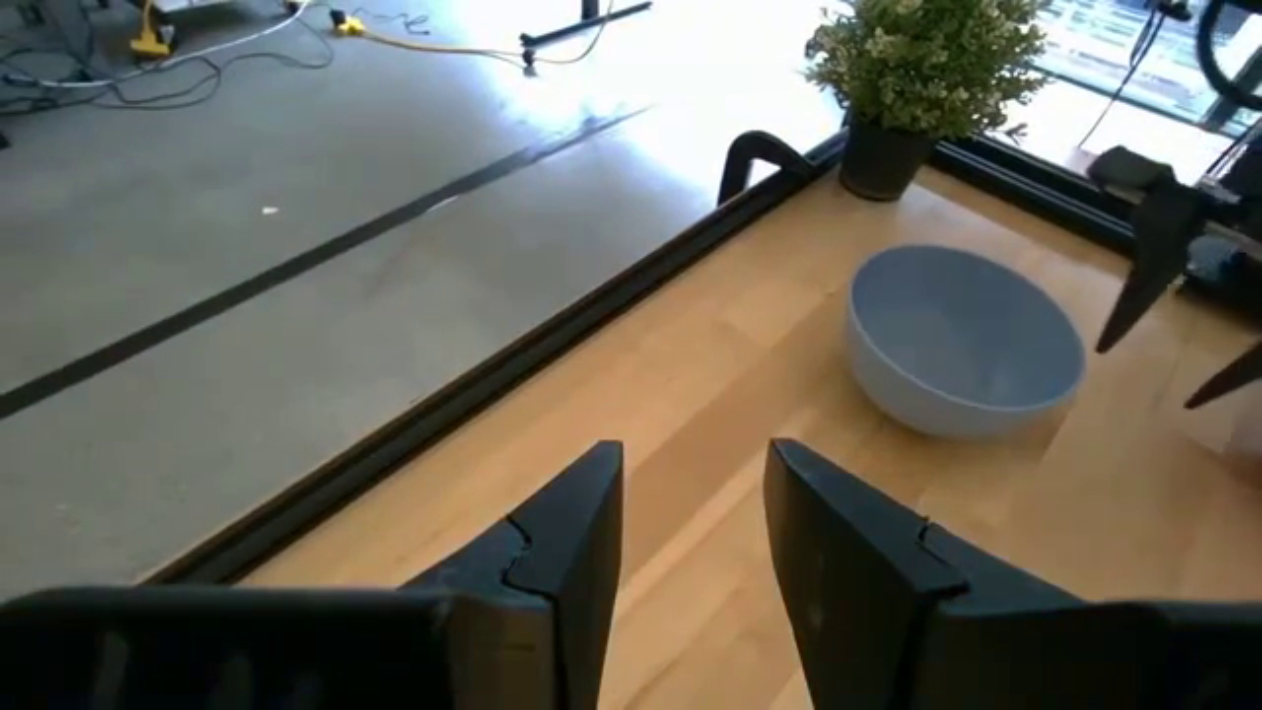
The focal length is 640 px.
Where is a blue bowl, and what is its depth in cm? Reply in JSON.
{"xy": [967, 344], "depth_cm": 46.7}
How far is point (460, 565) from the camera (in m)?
0.065
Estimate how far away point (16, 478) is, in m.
1.295
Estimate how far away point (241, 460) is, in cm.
136.4
